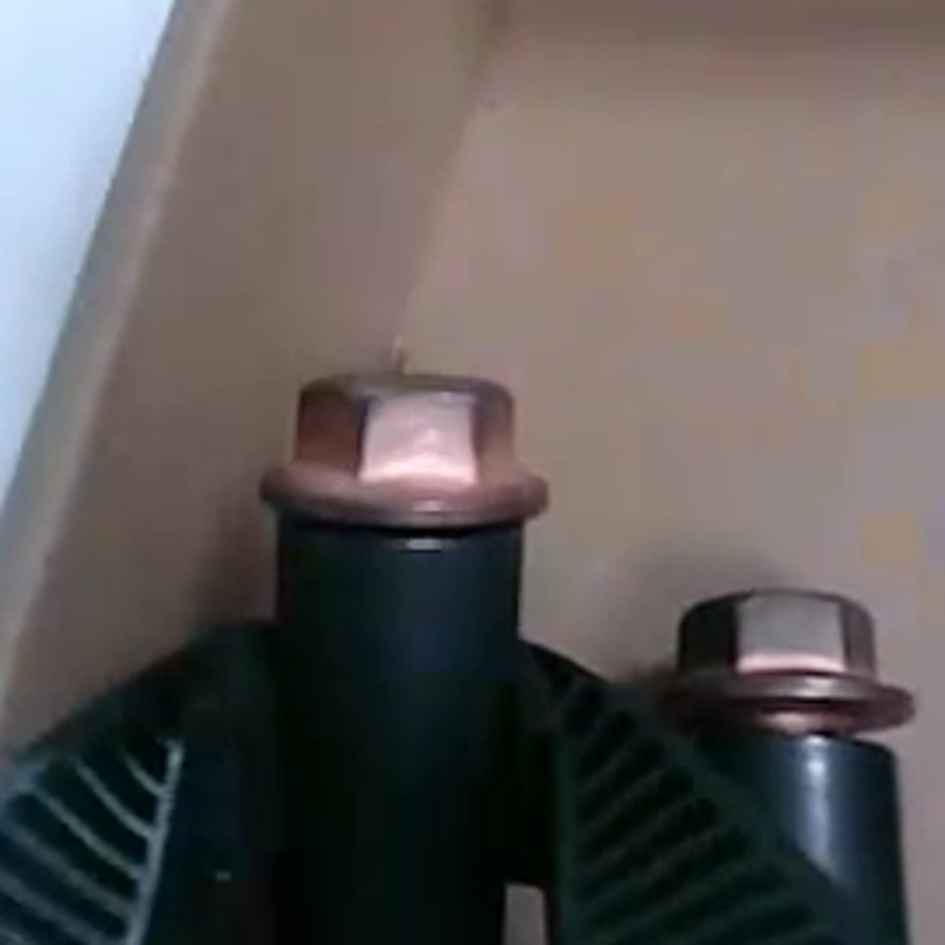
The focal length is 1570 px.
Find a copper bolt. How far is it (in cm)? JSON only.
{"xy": [400, 449], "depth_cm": 12.6}
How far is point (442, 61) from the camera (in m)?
0.19
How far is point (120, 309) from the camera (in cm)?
14.1
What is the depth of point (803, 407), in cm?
17.8
